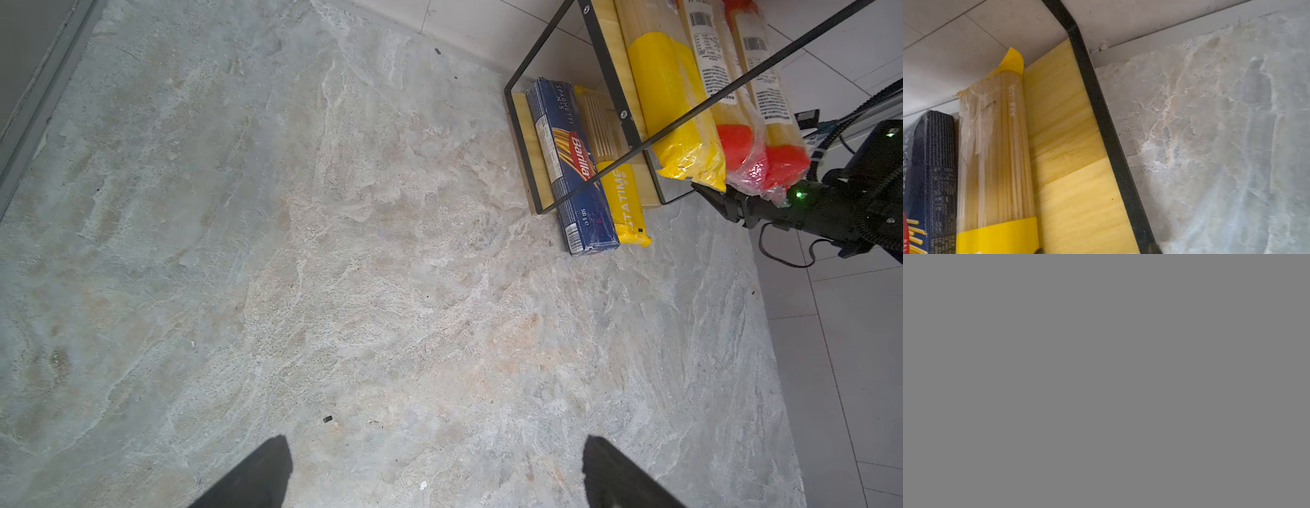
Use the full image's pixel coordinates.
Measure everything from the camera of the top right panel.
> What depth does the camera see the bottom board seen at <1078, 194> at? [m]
Around 0.168 metres.
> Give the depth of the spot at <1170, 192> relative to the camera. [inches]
Around 6.1 inches.
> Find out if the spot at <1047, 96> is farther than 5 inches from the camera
Yes.
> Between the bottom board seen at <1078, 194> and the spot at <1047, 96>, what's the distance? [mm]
Around 92 millimetres.
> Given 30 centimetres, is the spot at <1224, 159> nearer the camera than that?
Yes.
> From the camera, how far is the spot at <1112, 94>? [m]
Around 0.194 metres.
